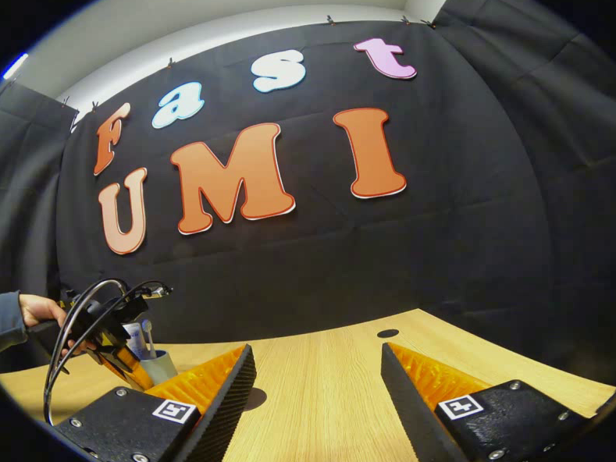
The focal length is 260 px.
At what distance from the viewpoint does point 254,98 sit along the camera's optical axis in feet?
2.514

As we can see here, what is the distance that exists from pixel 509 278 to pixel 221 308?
3.080 ft

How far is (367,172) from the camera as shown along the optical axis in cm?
72.2

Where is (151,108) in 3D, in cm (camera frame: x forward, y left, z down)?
(82.4, 65.3, -61.3)

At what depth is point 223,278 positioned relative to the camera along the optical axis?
0.739m

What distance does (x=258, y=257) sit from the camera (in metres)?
0.734

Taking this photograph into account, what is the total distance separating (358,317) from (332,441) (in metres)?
0.501

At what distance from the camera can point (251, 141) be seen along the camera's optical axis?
75.3 centimetres

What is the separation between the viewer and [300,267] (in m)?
0.724

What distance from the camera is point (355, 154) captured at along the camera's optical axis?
72.7 cm

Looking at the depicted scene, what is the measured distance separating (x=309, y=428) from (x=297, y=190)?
0.653m

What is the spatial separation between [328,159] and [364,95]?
302 mm

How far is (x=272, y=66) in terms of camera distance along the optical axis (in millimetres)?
771

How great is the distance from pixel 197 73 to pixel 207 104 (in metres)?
0.251

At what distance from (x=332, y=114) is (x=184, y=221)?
604mm

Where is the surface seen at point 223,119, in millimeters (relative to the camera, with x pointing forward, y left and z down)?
(773, 282, -442)

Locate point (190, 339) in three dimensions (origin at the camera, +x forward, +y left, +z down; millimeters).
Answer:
(742, 405, 410)

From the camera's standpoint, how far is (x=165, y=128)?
31.47 inches
